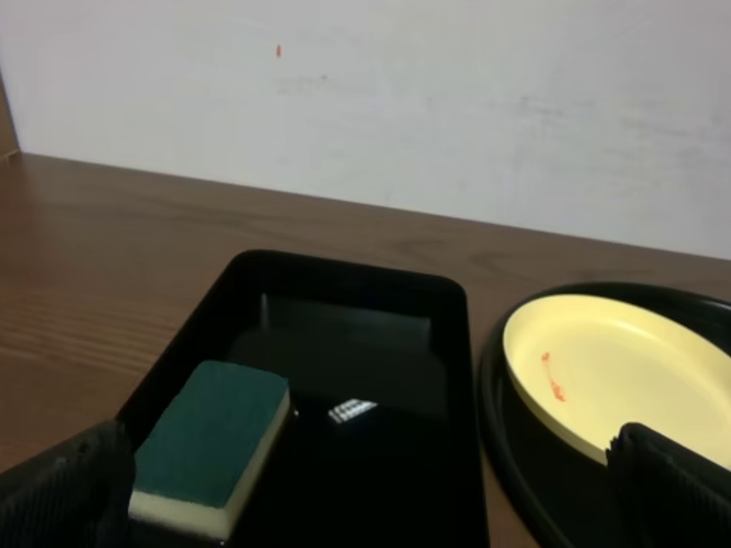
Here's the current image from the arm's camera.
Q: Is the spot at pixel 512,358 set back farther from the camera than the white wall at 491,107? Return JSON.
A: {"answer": false}
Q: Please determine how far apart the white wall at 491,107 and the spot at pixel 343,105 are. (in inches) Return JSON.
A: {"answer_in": 6.6}
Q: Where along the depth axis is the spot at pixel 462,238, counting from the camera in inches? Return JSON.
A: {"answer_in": 22.6}
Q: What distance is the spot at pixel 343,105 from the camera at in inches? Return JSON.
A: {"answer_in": 22.4}
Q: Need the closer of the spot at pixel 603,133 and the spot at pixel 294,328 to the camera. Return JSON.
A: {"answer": "spot at pixel 294,328"}
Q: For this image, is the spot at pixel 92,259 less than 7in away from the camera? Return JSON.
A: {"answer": false}
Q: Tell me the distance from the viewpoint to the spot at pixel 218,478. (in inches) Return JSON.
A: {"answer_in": 9.5}
